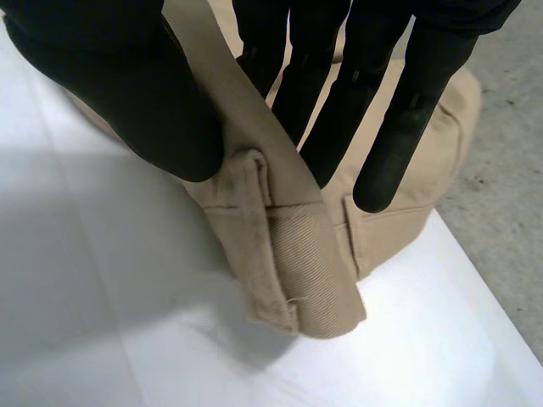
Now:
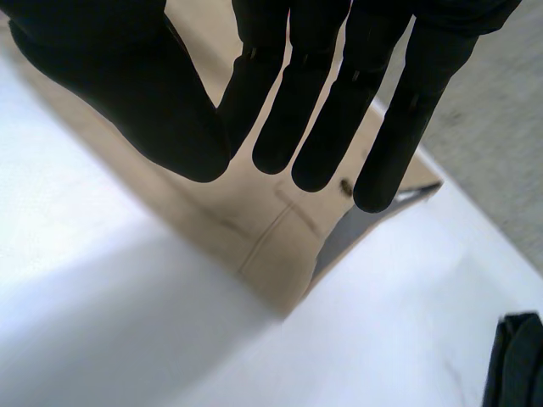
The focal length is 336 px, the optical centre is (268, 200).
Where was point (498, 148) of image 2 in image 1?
[522, 226]
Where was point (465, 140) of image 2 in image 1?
[486, 210]
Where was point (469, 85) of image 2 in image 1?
[501, 150]
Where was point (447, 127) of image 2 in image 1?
[468, 192]
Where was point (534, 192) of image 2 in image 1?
out of view
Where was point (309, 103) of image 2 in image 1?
on the gripper
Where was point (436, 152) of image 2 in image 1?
[451, 216]
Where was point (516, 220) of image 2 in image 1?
[530, 309]
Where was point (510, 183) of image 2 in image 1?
[530, 267]
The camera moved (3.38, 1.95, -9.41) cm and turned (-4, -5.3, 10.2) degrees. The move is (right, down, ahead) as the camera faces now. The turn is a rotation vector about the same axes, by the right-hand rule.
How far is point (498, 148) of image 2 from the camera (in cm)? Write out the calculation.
In image 1: (522, 226)
Lens distortion: small
Without the rotation = (522, 226) rotated by (4, 5.3, -10.2) degrees = (574, 152)
Parallax in x = 574 − 498 = 76 px
Pixels from centre = 574 − 268 = 306 px
Depth = (focal length × move right − pixels from centre × move ahead) ÷ parallax = (336 × 3.38 − 306 × (-9.41)) ÷ 76 = (1135.68 − (-2879.46)) ÷ 76 = 4015.14 ÷ 76 = 52.8 cm
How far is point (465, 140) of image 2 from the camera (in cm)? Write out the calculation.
In image 1: (486, 210)
Lens distortion: small
Without the rotation = (486, 210) rotated by (4, 5.3, -10.2) degrees = (530, 142)
Parallax in x = 530 − 465 = 65 px
Pixels from centre = 530 − 268 = 262 px
Depth = (focal length × move right − pixels from centre × move ahead) ÷ parallax = (336 × 3.38 − 262 × (-9.41)) ÷ 65 = (1135.68 − (-2465.42)) ÷ 65 = 3601.1 ÷ 65 = 55.4 cm
